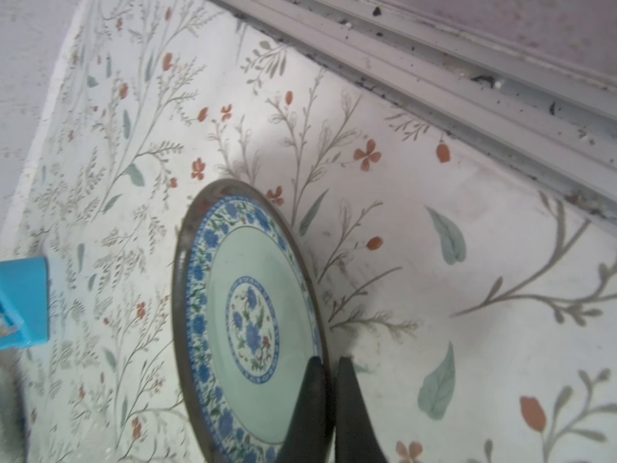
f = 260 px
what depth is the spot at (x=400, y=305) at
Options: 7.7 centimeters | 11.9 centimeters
11.9 centimeters
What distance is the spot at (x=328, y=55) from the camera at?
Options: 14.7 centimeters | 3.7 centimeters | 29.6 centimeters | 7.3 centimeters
14.7 centimeters
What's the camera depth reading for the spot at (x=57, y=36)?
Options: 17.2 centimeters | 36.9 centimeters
36.9 centimeters
